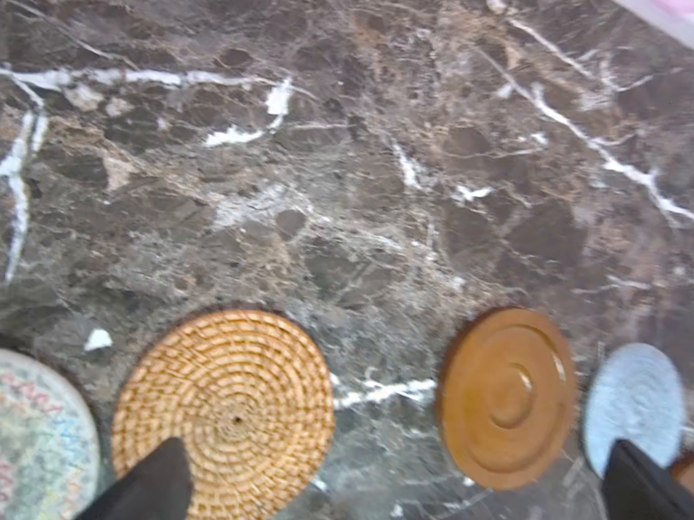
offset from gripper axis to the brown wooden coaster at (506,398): 75 mm right, 137 mm down
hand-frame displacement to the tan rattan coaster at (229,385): 83 mm left, 79 mm down, 95 mm forward
